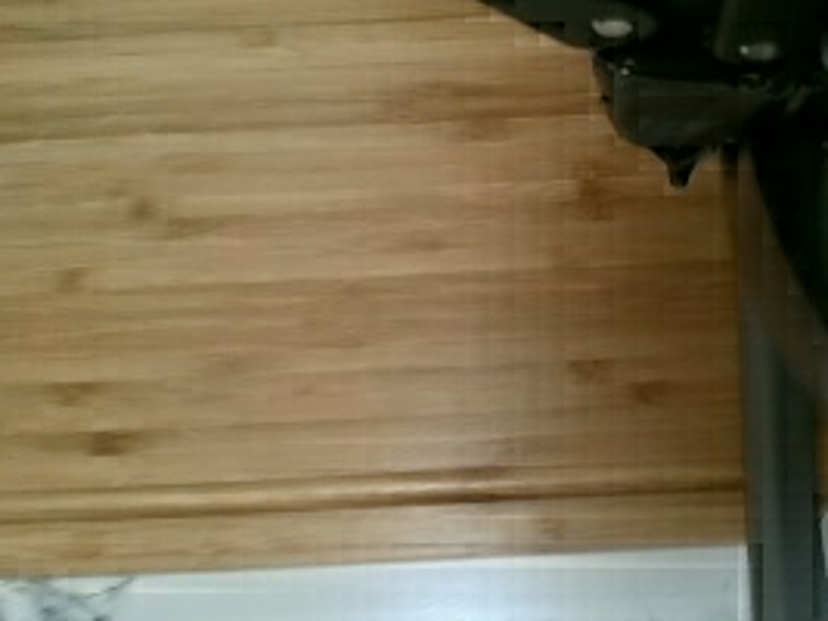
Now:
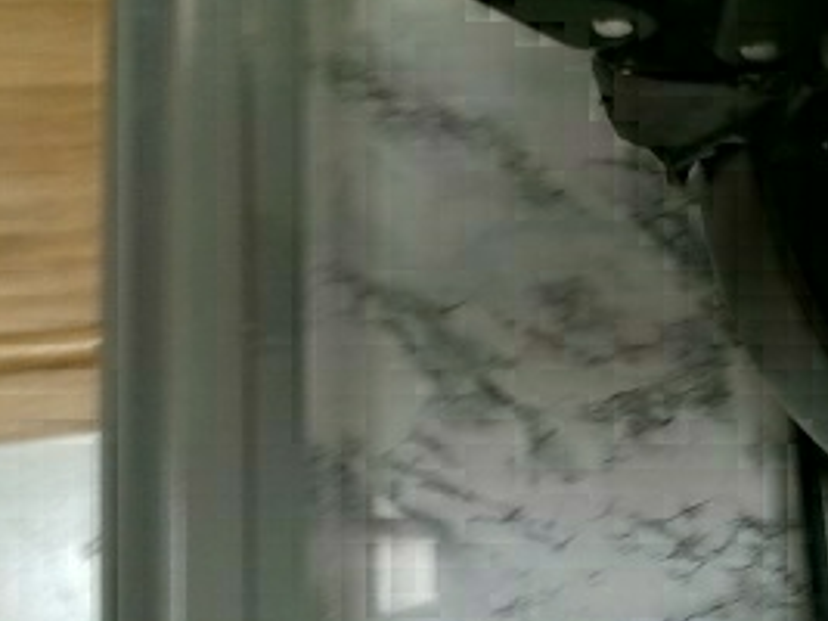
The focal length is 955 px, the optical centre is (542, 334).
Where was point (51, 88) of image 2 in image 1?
[692, 264]
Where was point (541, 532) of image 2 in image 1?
out of view
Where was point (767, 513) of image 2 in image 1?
out of view
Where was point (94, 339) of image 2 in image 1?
[729, 470]
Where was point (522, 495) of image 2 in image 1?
out of view
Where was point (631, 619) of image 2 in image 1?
out of view
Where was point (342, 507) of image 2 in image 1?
out of view
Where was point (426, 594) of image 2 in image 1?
out of view
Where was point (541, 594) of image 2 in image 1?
out of view
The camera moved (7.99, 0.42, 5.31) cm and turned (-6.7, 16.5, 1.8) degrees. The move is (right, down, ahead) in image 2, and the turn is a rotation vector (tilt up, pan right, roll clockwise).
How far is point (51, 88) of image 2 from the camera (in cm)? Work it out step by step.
Same point in image 1: (692, 264)
Lens distortion: small
Corrected for the turn = (692, 264) rotated by (6.7, -16.5, -1.8) degrees = (411, 149)
Disparity in x = 411 - 51 = 360 px
Pixels from centre = 411 - 542 = -131 px
Depth = (focal length * move right - pixels from centre * move ahead) / disparity = (955 * 7.99 - (-131) * 5.31) / 360 = (7630.45 - (-695.61)) / 360 = 8326.06 / 360 = 23.1 cm
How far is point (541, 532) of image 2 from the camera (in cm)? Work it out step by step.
Same point in image 1: out of view, so can't triangulate
Estimated depth ~ 26.3 cm
